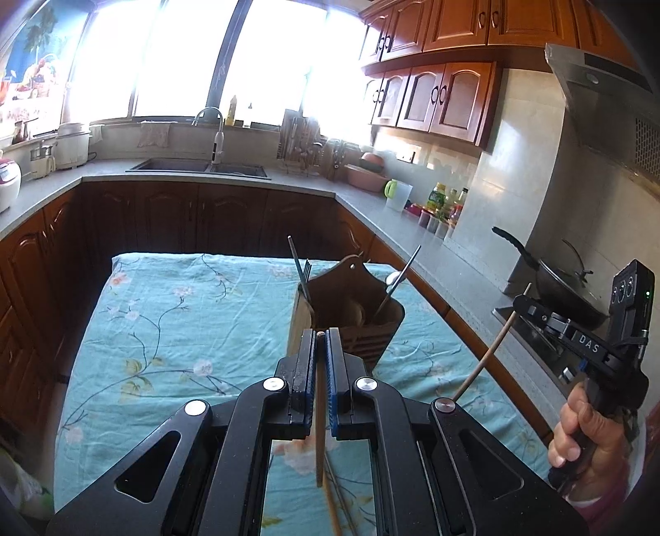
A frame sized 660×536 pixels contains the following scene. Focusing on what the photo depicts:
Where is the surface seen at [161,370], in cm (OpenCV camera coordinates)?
(-22.5, 14.4, 29.8)

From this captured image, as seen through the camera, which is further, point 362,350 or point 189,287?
point 189,287

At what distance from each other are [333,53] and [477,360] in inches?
84.46

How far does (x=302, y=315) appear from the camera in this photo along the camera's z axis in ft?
1.044

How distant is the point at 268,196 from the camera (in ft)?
4.031

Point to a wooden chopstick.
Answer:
(320, 412)

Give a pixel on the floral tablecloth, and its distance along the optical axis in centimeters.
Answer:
(173, 330), 36.9 centimeters

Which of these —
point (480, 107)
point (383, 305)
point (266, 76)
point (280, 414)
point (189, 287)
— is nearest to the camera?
point (280, 414)

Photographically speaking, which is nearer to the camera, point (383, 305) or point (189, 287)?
point (383, 305)

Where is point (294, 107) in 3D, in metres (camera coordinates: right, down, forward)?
(-0.171, -1.220, 1.620)

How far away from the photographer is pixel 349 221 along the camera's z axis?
117.1 cm

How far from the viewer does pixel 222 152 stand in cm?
137.7

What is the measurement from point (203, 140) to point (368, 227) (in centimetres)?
121.8

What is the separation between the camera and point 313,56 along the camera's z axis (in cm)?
142.6

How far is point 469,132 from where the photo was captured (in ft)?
2.557

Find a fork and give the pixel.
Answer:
(305, 272)

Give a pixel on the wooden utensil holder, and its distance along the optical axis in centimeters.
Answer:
[351,313], 33.3 centimeters

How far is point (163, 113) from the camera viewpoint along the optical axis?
1.339 metres

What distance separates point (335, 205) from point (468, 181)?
2.375 feet

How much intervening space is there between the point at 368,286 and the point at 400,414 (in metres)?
0.314

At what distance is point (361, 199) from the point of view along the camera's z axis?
52.17 inches
